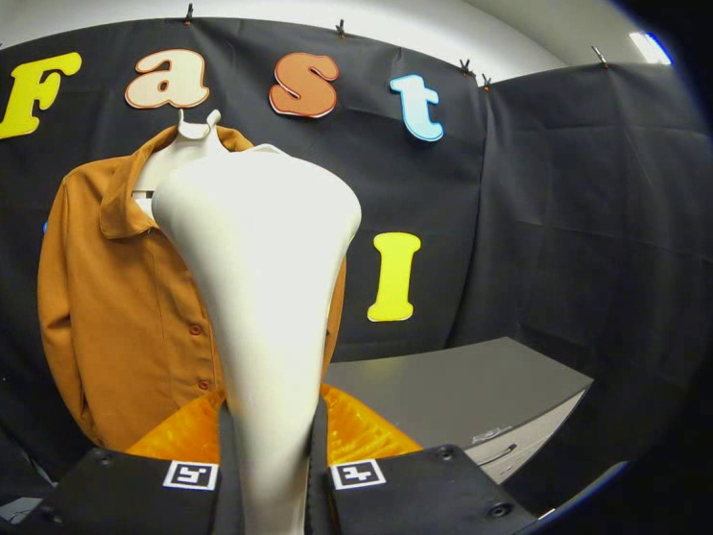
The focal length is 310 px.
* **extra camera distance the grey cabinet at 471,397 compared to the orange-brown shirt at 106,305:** 7 inches
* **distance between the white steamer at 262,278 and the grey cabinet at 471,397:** 19 inches
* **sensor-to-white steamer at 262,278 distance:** 4 inches
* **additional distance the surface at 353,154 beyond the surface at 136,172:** 21 inches
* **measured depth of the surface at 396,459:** 3 inches
